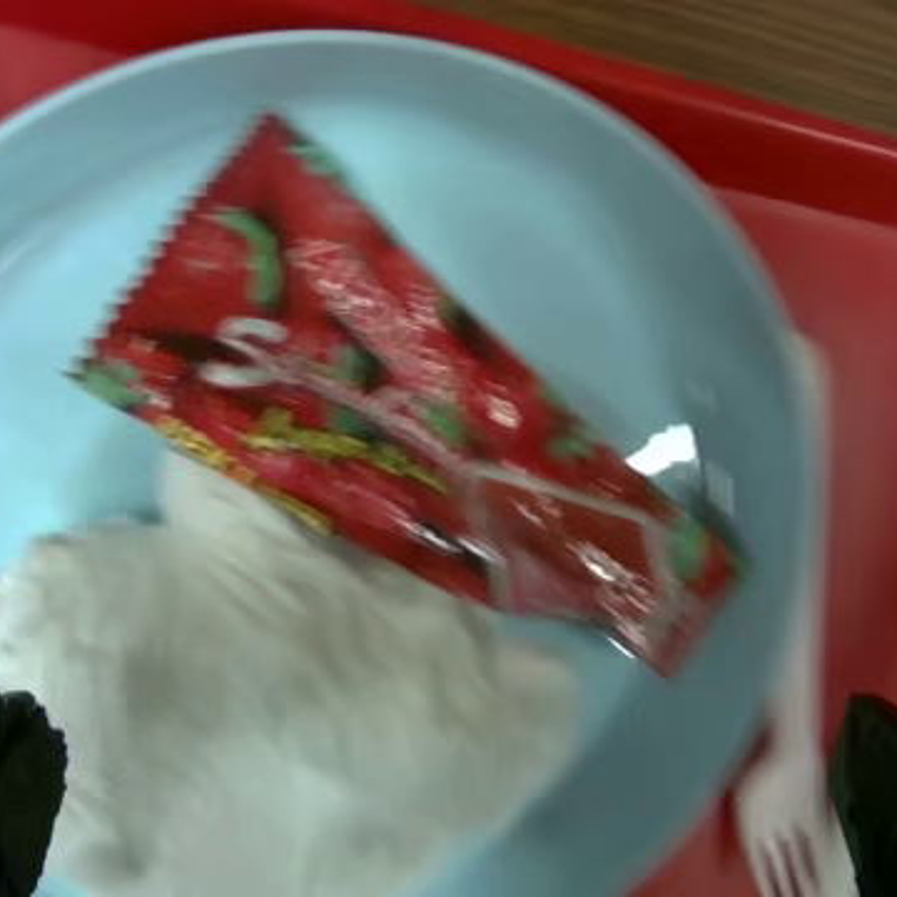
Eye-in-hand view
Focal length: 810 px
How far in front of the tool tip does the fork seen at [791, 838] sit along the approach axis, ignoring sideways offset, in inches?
About 2.9in.
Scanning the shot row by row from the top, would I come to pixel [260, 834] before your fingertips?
No.
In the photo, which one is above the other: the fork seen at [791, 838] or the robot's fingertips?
The robot's fingertips.
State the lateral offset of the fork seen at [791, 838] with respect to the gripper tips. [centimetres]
9.0cm to the right.
